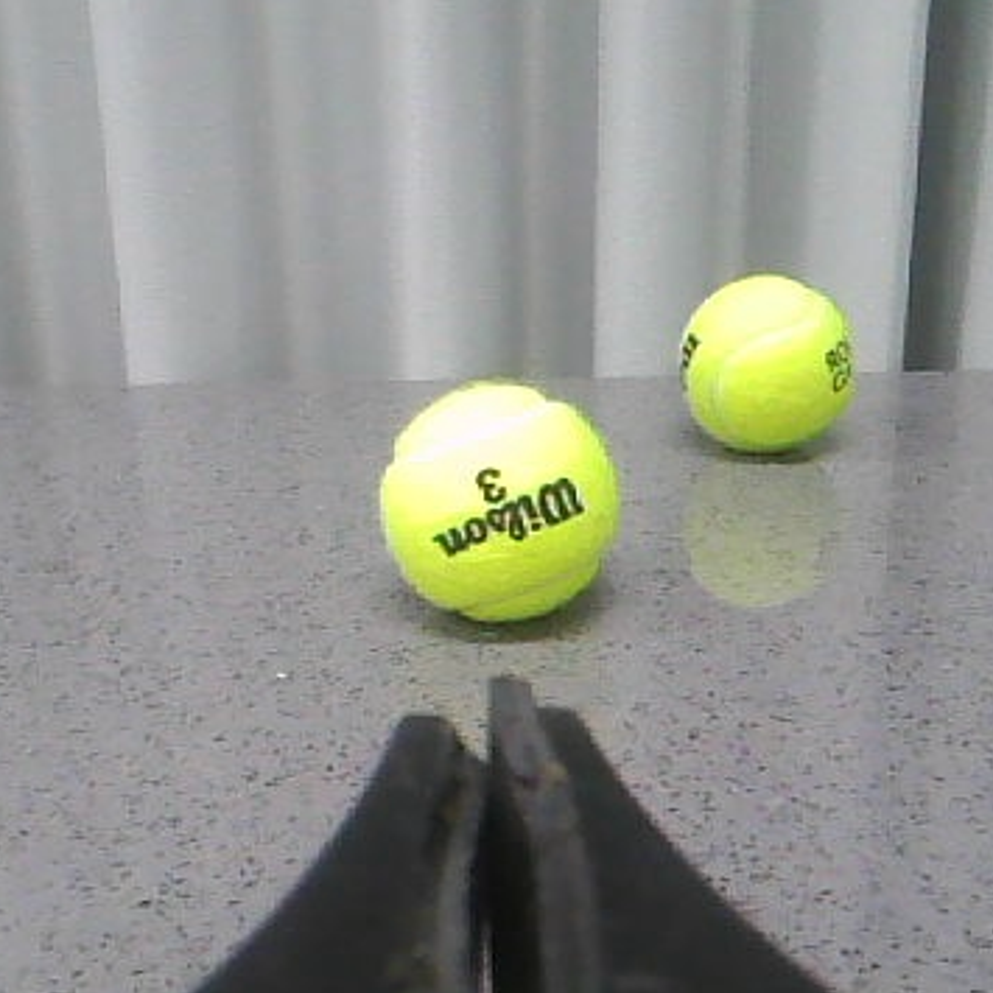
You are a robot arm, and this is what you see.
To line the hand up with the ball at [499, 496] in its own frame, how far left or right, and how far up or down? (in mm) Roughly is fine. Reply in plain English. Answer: It's 9 millimetres right and 54 millimetres down.
